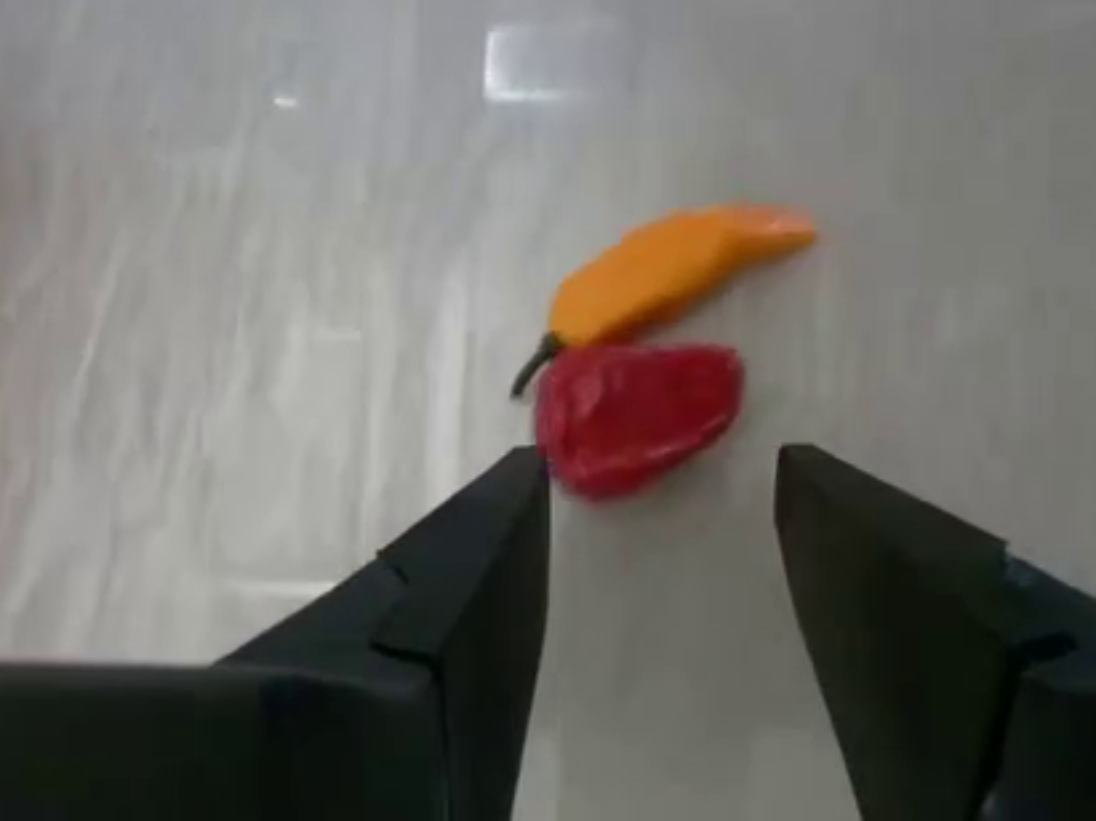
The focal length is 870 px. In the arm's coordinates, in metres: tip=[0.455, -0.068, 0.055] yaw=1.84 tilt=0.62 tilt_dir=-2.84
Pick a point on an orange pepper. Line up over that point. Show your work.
Orange pepper: at (670, 262)
Going straight down, the gripper lands at: (648, 527)
Error right in the picture ≈ 0.005 m
Error up in the picture ≈ 0.046 m
Picture right, in the arm's axes = (cos(yaw), sin(yaw)) = (cos(1.84), sin(1.84)) = (-0.266, 0.964)
Picture up, in the arm's axes = (-sin(yaw), cos(yaw)) = (-0.964, -0.266)
Move = error right × picture right + error up × picture up = 0.005 × (-0.266, 0.964) + 0.046 × (-0.964, -0.266) = (-0.046, -0.007) m
Target = tip + move = (0.455, -0.068) + (-0.046, -0.007) = (0.409, -0.075) m
Length of the move = √((-0.046)² + (-0.007)²) = 0.047 m
Lined up to begin with (within 0.02 m)? 0.047 ≥ 0.02, so no
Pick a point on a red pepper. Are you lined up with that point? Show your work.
Red pepper: at (636, 403)
Going straight down, the gripper lands at: (648, 527)
Error right in the picture ≈ -0.002 m
Error up in the picture ≈ 0.018 m
Picture right, in the arm's axes = (cos(yaw), sin(yaw)) = (cos(1.84), sin(1.84)) = (-0.266, 0.964)
Picture up, in the arm's axes = (-sin(yaw), cos(yaw)) = (-0.964, -0.266)
Move = error right × picture right + error up × picture up = -0.002 × (-0.266, 0.964) + 0.018 × (-0.964, -0.266) = (-0.017, -0.007) m
Target = tip + move = (0.455, -0.068) + (-0.017, -0.007) = (0.438, -0.075) m
Length of the move = √((-0.017)² + (-0.007)²) = 0.018 m
Lined up (within 0.02 m)? 0.018 < 0.02, so yes
